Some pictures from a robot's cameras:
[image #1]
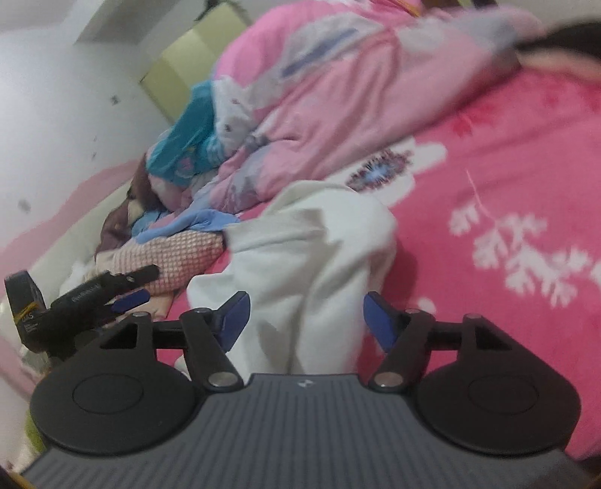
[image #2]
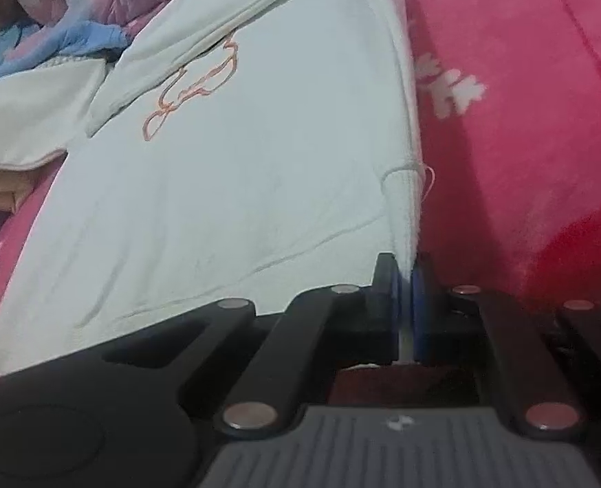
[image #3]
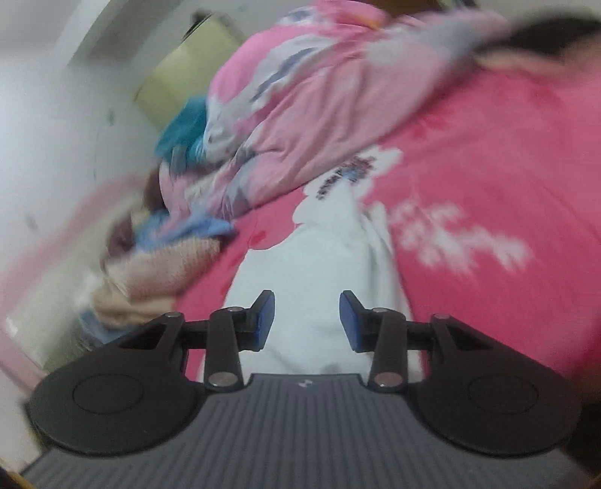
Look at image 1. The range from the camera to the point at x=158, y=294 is 0.546 metres.
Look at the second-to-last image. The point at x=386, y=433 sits 0.061 metres from the camera.
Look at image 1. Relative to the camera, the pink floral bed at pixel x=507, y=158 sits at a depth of 0.243 metres.
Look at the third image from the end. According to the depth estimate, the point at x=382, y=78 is 0.463 metres from the camera.
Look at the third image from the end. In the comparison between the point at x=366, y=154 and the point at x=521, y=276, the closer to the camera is the point at x=521, y=276.
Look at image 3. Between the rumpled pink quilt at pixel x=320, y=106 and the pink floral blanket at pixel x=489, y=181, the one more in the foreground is the pink floral blanket.
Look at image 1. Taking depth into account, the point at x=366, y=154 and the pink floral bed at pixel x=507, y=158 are 0.270 metres apart.
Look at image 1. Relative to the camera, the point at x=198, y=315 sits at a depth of 0.093 metres.
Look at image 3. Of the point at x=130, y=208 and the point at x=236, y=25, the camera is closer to the point at x=130, y=208.
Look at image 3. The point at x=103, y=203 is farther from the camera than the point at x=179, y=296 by 0.689 metres.
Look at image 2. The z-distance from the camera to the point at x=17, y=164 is 0.678 metres.
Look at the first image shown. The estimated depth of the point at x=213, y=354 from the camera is 0.069 metres.
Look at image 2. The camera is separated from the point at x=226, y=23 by 0.465 metres.
